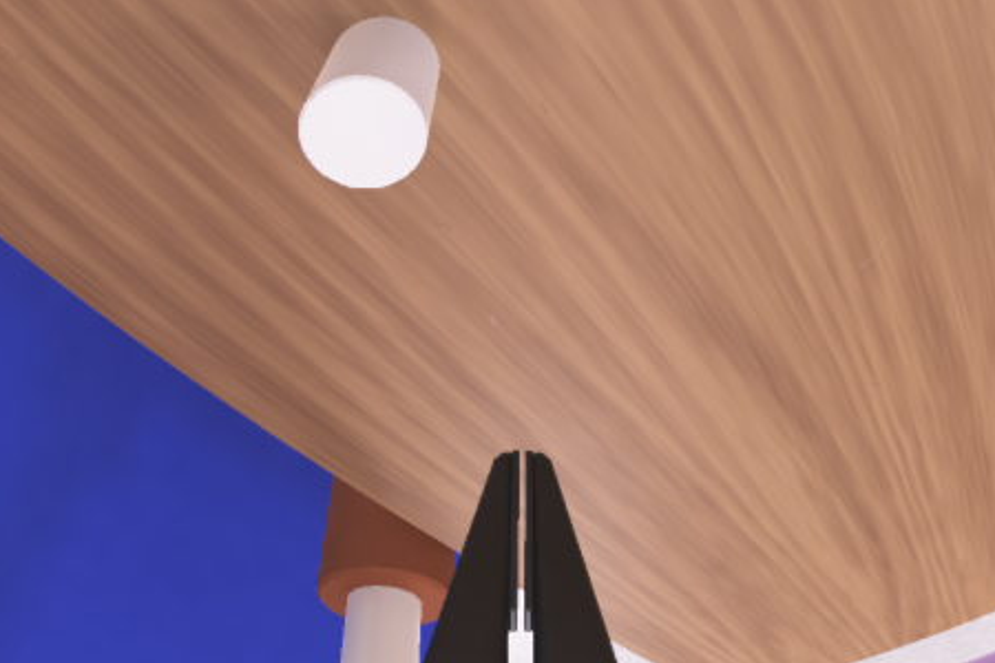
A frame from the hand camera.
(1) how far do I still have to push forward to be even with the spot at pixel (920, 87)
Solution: The spot at pixel (920, 87) is 15.2cm ahead.
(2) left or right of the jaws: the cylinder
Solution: From what I can see, left.
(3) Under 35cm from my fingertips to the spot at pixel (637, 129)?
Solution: yes
